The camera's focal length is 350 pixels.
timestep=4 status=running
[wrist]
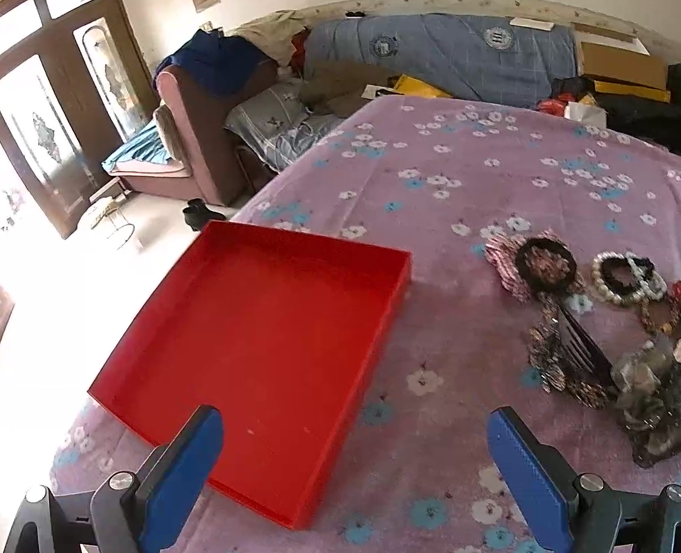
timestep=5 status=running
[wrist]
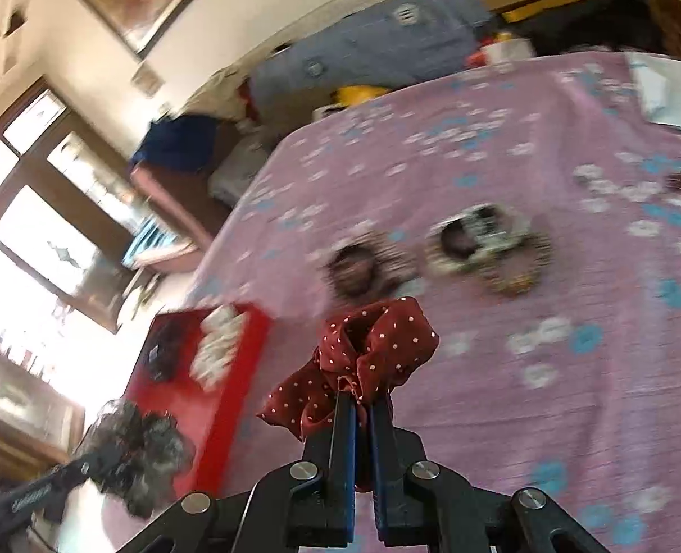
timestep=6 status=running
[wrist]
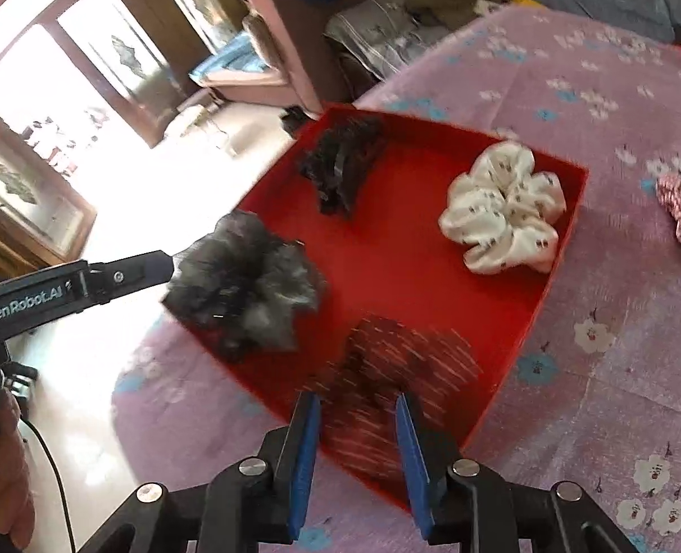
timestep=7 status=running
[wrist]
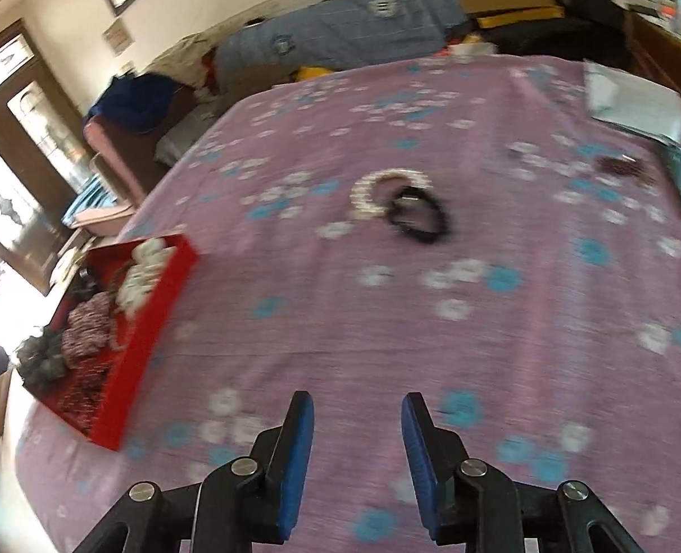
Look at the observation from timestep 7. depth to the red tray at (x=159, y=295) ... 31.3 cm
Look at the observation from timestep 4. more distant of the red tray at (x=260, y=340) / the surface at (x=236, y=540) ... the red tray at (x=260, y=340)
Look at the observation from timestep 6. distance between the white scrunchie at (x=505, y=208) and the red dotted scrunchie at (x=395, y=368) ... 12.2 cm
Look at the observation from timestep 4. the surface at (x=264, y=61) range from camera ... 164.2 cm
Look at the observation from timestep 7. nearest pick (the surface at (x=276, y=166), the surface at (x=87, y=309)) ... the surface at (x=87, y=309)
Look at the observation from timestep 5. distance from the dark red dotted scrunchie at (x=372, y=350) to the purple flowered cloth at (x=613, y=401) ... 17.6 cm
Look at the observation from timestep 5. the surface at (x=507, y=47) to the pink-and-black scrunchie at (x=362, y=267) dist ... 99.1 cm
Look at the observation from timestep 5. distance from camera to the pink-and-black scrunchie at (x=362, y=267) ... 30.4 cm
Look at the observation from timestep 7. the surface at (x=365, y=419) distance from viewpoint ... 19.9 cm
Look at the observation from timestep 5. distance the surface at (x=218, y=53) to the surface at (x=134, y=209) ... 210.4 cm
